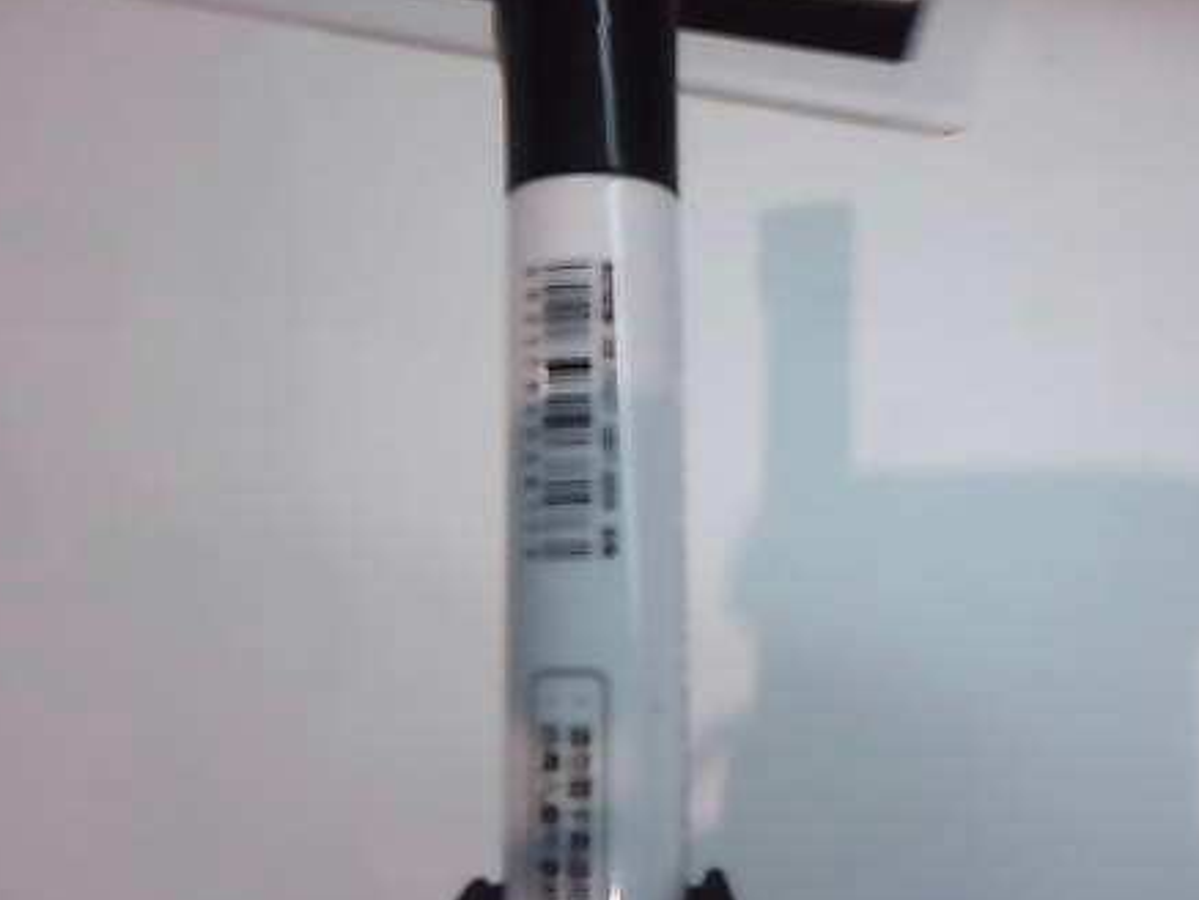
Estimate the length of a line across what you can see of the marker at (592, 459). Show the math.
Actual span ≈ 1.4 cm
Edge pixels: (509, 461), (682, 458)
Span in the image = √((682 − 509)² + (461 − 458)²) = 173 px
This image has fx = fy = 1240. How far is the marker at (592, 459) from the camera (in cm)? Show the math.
Depth = focal length × actual span / span in the image = 1240 × 1.4 / 173 = 10.0 cm
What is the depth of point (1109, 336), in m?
0.212
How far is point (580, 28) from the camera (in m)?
0.098
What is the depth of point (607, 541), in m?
0.095
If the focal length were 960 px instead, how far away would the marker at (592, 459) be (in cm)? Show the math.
Depth = focal length × actual span / span in the image = 960 × 1.4 / 173 = 7.8 cm
